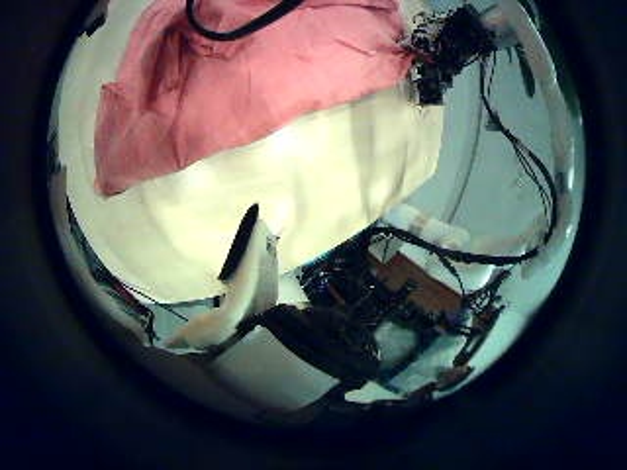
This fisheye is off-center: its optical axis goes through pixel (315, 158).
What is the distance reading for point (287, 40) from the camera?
5.82 inches

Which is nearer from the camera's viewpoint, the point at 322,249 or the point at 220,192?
the point at 220,192

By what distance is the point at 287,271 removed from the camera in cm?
28.7

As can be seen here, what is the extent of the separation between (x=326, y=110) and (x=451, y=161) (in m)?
1.158

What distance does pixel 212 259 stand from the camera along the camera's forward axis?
7.48 inches

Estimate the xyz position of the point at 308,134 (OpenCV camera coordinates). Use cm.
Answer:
(-1.1, -3.7, 22.2)

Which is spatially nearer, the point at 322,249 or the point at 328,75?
the point at 328,75

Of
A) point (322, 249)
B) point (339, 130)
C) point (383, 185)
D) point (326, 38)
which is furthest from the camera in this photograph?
point (383, 185)

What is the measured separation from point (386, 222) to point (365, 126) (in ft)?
1.338

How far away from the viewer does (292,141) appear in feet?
0.698

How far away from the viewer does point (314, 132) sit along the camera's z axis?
0.740ft

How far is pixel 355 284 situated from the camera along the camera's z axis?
68.8 cm

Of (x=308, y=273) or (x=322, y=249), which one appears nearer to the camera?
(x=322, y=249)

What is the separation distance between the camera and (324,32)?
16.8 cm

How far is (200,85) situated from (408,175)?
0.548 meters

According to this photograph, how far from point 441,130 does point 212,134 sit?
2.609ft

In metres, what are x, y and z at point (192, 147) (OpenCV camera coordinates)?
(-0.131, -0.011, 0.128)

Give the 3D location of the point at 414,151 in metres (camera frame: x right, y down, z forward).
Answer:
(0.314, -0.022, 0.419)

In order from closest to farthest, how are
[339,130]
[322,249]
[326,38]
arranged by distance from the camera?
[326,38], [339,130], [322,249]

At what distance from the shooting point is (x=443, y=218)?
0.950 m

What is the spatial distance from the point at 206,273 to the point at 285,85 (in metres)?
0.347

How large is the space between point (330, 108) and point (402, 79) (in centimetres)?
23.3

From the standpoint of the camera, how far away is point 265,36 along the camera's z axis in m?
0.134
